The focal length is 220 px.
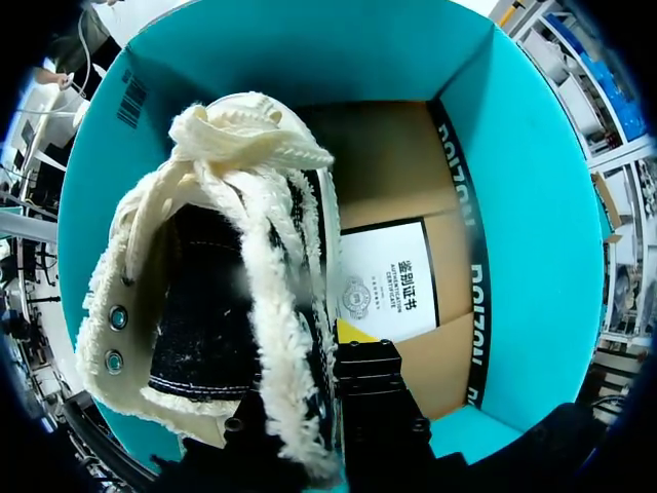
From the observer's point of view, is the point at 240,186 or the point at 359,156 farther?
the point at 359,156

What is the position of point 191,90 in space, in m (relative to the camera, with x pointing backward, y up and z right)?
(-0.119, 0.128, -0.116)

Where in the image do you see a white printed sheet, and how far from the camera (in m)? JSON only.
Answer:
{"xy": [385, 282], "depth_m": 0.195}

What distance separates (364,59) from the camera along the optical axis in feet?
0.438

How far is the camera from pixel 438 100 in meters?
0.185

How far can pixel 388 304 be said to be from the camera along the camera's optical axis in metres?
0.193

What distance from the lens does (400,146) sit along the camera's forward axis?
8.01 inches

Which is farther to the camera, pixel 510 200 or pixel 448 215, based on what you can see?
pixel 448 215

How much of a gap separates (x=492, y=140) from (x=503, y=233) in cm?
8.4

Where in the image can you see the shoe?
[206, 309]

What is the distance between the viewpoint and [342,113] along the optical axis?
20.3 cm

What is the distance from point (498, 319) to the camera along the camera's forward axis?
155 millimetres

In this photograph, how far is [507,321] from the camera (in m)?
0.143

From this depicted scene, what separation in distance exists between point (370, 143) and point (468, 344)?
24.6 cm

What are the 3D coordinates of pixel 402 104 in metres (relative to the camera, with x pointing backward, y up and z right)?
(-0.208, 0.165, 0.086)

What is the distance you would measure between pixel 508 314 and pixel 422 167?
0.172 m

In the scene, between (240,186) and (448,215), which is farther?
(448,215)

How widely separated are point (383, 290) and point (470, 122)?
187 millimetres

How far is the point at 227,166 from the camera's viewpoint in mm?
73
